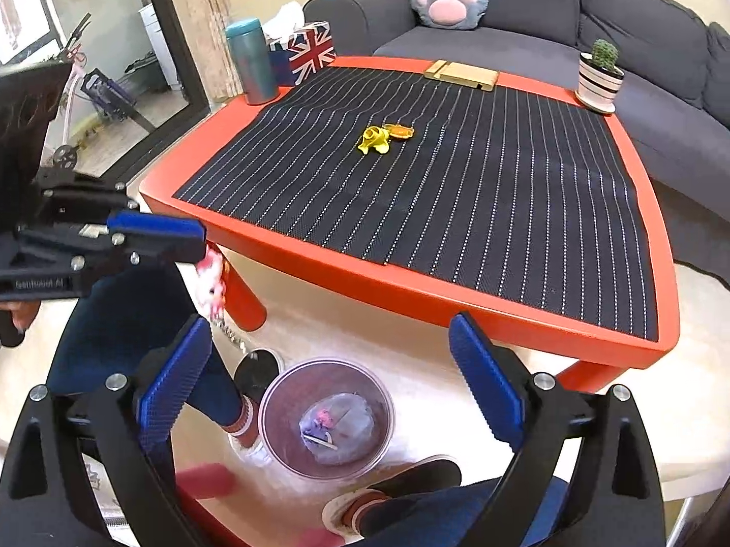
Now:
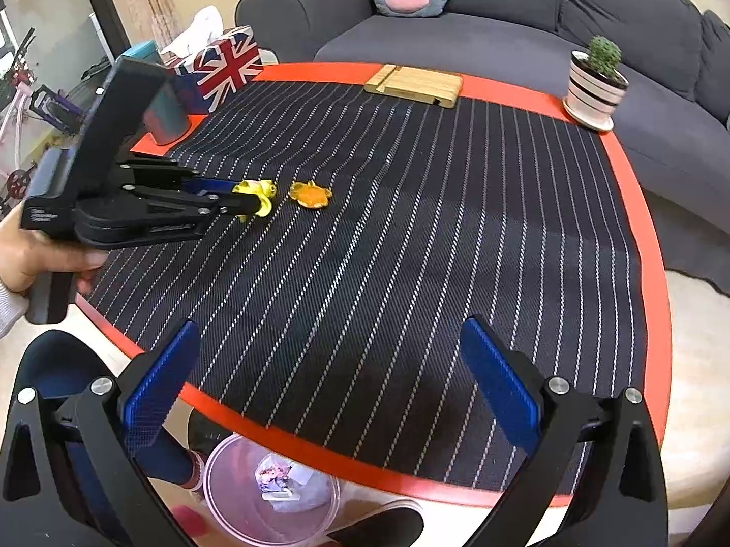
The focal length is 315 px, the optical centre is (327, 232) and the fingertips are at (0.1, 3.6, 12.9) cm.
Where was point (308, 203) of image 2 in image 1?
[398, 135]
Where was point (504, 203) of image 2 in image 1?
[532, 148]
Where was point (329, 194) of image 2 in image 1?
[412, 130]
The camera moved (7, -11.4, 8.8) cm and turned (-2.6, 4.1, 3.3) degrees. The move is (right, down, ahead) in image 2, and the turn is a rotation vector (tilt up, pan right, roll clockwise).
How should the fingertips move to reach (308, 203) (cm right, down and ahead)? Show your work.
Same point in image 1: (398, 135)
Lens distortion: too large to triangulate
Estimated depth ≈ 27.7 cm
Right of the camera = (x − centre x) × depth / focal length = (308 − 327) × 27.7 / 315 = -1.7 cm
Down from the camera = (y − centre y) × depth / focal length = (203 − 232) × 27.7 / 315 = -2.6 cm
Offset = (right, down, depth) − fingertips = (-1.7, -2.6, 27.7) − (0.1, 3.6, 12.9) = (-1.8, -6.2, 14.8) cm
Between the fingers? no
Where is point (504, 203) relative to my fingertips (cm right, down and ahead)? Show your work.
Same point in image 1: (532, 148)
Lens distortion: too large to triangulate
Estimated depth ≈ 25.7 cm
Right of the camera ≈ 16.3 cm
Down from the camera ≈ -2.7 cm
Offset = (right, down, depth) − fingertips = (16.3, -2.7, 25.7) − (0.1, 3.6, 12.9) = (16.2, -6.3, 12.8) cm
Between the fingers? no
